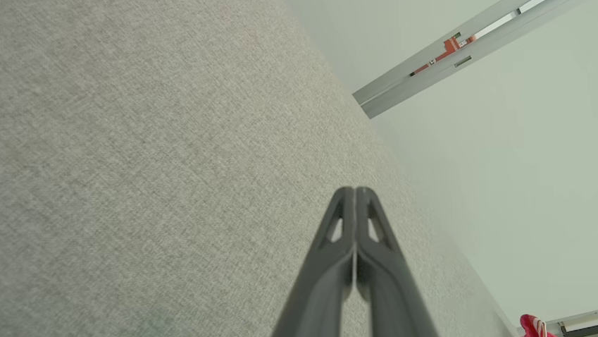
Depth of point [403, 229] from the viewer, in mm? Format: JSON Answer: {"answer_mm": 350}
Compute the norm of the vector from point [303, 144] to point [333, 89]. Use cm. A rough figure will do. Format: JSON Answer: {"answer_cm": 12}
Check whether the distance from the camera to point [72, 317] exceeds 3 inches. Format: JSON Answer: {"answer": true}
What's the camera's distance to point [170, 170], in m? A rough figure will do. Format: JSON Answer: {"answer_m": 0.18}
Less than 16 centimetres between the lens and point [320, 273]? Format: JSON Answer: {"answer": true}
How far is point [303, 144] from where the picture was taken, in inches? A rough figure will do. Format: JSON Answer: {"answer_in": 11}
